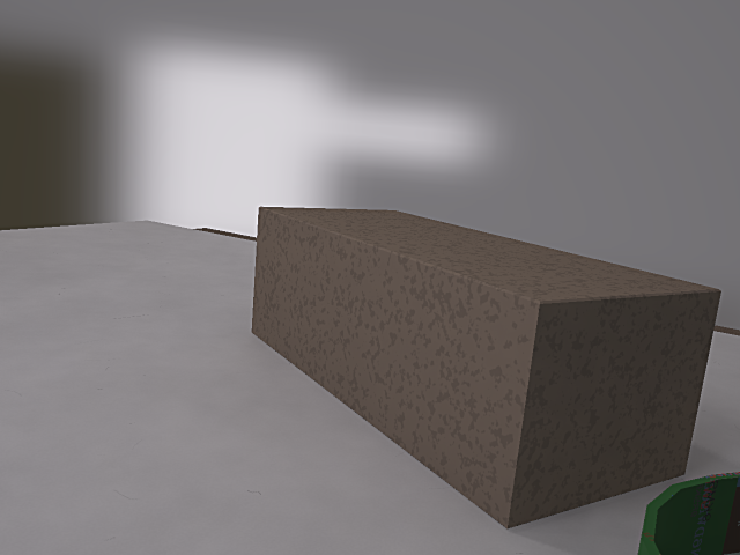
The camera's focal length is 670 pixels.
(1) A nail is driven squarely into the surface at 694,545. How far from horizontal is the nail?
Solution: 0°
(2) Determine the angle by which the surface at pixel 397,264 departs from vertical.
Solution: 0°
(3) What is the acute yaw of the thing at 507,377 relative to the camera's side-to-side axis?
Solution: 59°
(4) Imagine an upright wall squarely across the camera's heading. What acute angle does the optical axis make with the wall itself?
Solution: 78°
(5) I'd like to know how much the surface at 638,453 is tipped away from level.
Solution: 90°
